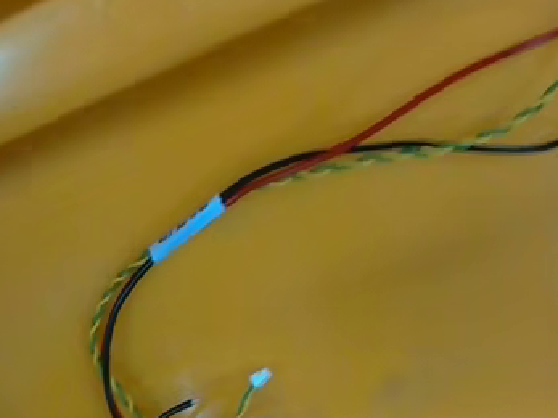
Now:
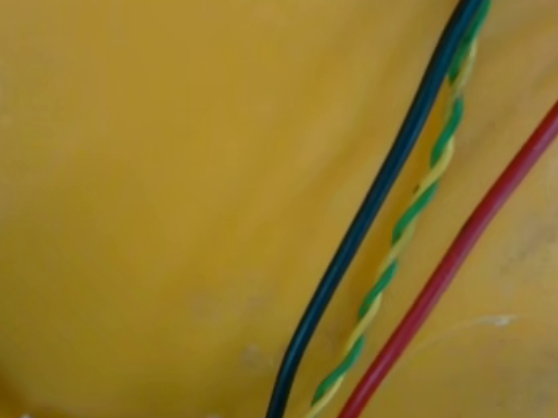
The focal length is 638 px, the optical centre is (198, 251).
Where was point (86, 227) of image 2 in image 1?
[217, 362]
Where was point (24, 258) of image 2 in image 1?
[189, 370]
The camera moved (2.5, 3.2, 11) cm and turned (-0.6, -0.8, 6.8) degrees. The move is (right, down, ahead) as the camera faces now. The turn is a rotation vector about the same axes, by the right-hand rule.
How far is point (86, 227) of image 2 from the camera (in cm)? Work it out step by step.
Match in image 1: (217, 362)
Lens distortion: small
Corrected for the turn = (217, 362) rotated by (0.6, 0.8, -6.8) degrees = (238, 352)
Disparity in x = 238 − 86 = 152 px
Pixels from centre = 238 − 198 = 40 px
Depth = (focal length × move right − pixels from centre × move ahead) ÷ disparity = (638 × 2.5 − 40 × 11) ÷ 152 = (1595 − 440) ÷ 152 = 1155 ÷ 152 = 7.6 cm
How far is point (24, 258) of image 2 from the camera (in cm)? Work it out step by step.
Match in image 1: (189, 370)
Lens distortion: small
Corrected for the turn = (189, 370) rotated by (0.6, 0.8, -6.8) degrees = (212, 363)
Disparity in x = 212 − 24 = 188 px
Pixels from centre = 212 − 198 = 14 px
Depth = (focal length × move right − pixels from centre × move ahead) ÷ disparity = (638 × 2.5 − 14 × 11) ÷ 188 = (1595 − 154) ÷ 188 = 1441 ÷ 188 = 7.7 cm
